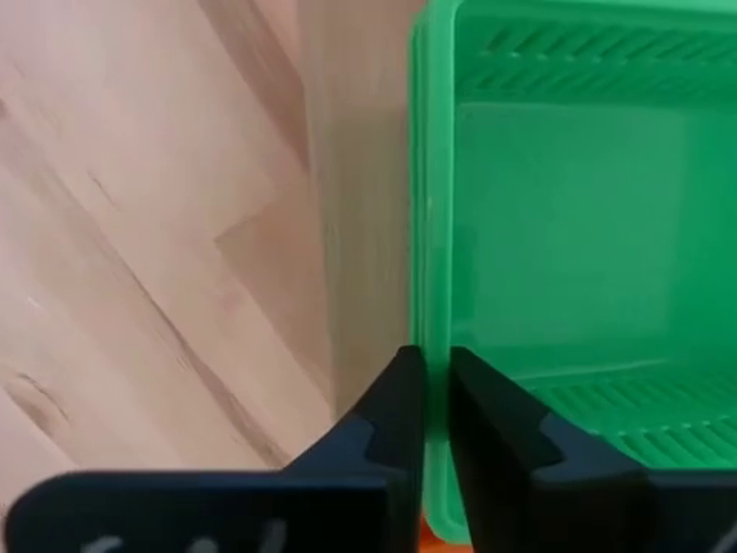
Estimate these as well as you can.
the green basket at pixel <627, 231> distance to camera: 21.4 cm
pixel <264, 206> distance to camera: 29.7 cm
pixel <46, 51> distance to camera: 25.7 cm
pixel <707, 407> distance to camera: 19.2 cm
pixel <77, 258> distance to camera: 27.8 cm
